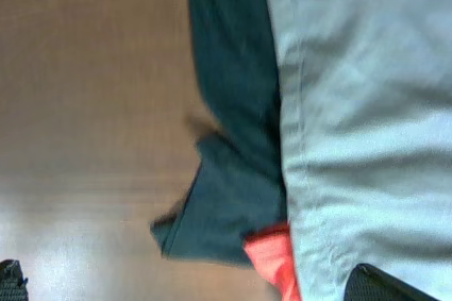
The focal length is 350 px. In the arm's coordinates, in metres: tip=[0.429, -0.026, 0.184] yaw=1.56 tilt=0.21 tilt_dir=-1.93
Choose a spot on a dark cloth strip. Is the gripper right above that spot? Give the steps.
Dark cloth strip: at (231, 123)
Going straight down, the gripper lands at: (234, 115)
Error right in the picture ≈ -0.002 m
Error up in the picture ≈ -0.007 m
Picture right, in the arm's axes = (cos(yaw), sin(yaw)) = (cos(1.56), sin(1.56)) = (0.011, 1.000)
Picture up, in the arm's axes = (-sin(yaw), cos(yaw)) = (-1.000, 0.011)
Move = error right × picture right + error up × picture up = -0.002 × (0.011, 1.000) + (-0.007) × (-1.000, 0.011) = (0.007, -0.002) m
New position = tip + move = (0.429, -0.026) + (0.007, -0.002) = (0.436, -0.028) m
Distance to move = √(0.007² + (-0.002)²) = 0.007 m
Lined up (within 0.02 m)? 0.007 < 0.02, so yes
